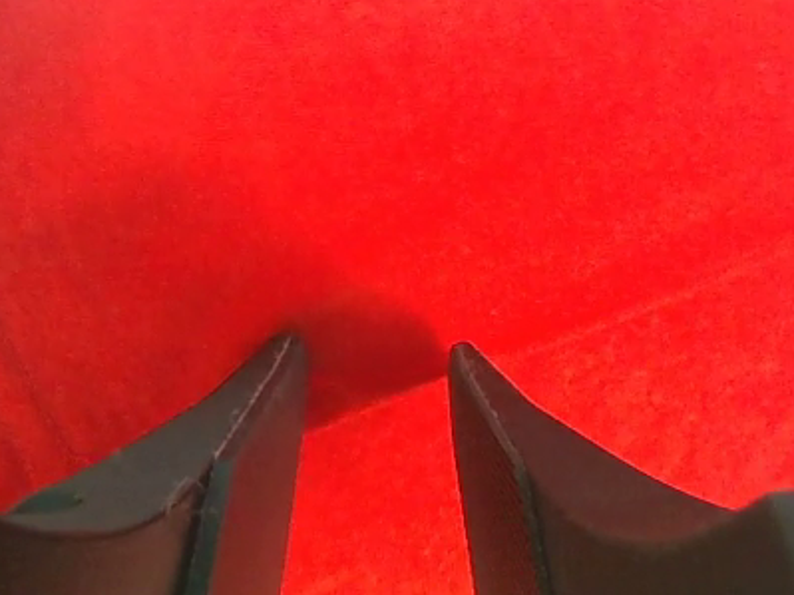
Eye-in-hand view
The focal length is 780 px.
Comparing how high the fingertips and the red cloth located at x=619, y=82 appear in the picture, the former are lower.
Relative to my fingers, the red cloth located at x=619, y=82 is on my right.
